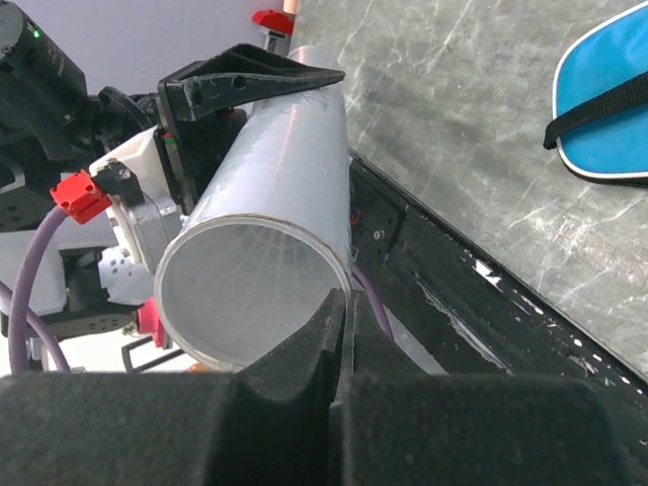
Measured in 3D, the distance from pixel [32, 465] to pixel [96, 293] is 550 mm.
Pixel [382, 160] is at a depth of 499 mm.
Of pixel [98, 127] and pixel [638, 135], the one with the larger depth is pixel [98, 127].
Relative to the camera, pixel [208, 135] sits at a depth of 293 mm.
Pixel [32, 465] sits 31 mm from the camera.
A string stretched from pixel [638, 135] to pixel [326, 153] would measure 200 mm.
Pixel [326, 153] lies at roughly 213 mm from the camera.
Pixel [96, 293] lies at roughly 525 mm from the camera.
